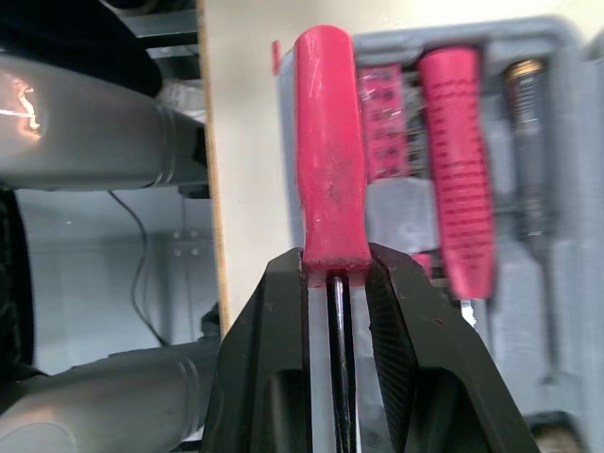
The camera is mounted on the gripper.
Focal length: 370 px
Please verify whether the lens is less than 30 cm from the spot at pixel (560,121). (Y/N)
Y
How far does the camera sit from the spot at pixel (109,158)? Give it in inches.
11.6 in
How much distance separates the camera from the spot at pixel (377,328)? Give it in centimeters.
8.3 cm
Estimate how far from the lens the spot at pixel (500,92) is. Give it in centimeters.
15.4 cm
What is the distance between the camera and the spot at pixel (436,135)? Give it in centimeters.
15.1 cm
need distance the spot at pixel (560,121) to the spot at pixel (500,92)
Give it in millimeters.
26 mm
